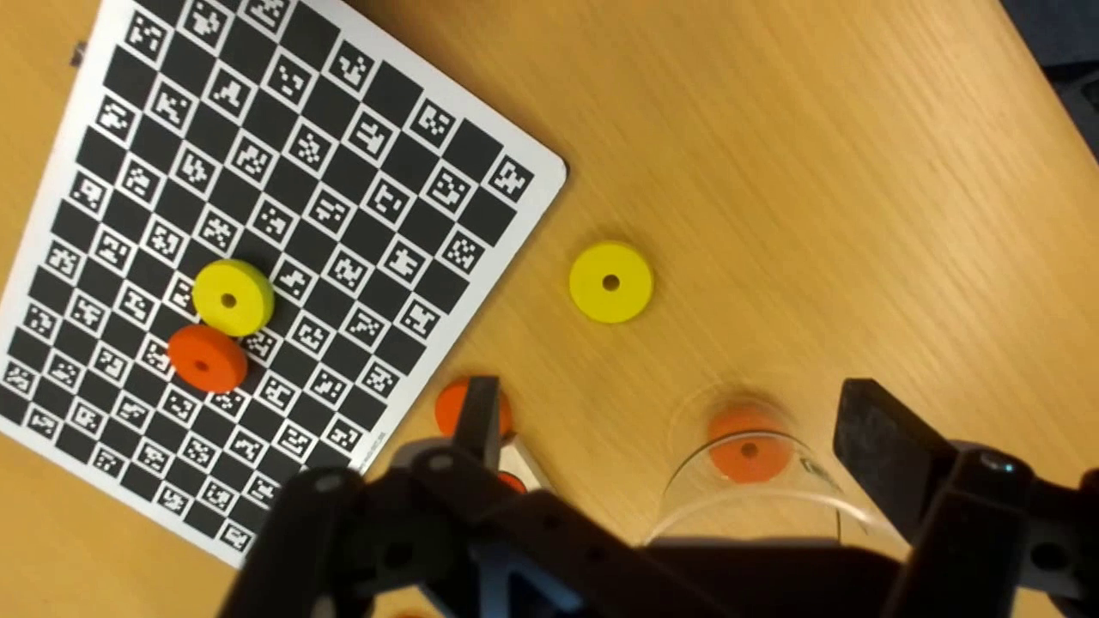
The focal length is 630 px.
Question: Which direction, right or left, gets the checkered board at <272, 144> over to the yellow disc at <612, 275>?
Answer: right

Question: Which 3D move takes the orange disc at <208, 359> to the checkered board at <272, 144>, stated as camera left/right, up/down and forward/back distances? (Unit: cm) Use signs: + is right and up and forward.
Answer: 4.0, 9.5, -2.2

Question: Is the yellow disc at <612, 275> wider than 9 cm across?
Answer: No

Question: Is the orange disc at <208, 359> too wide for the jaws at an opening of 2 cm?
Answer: Yes

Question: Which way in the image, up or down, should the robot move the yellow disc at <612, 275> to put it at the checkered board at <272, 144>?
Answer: up

